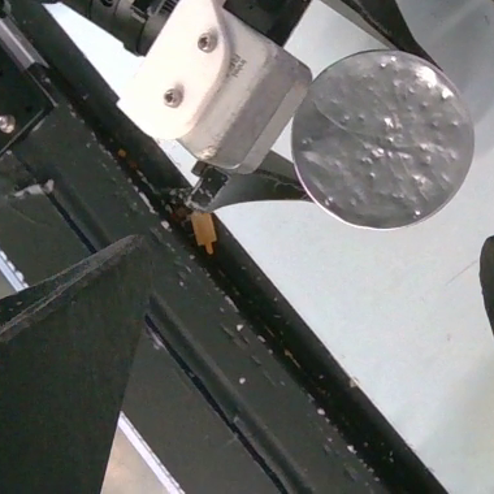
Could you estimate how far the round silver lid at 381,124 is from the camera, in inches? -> 10.3 in
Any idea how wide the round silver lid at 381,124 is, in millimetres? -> 83 mm
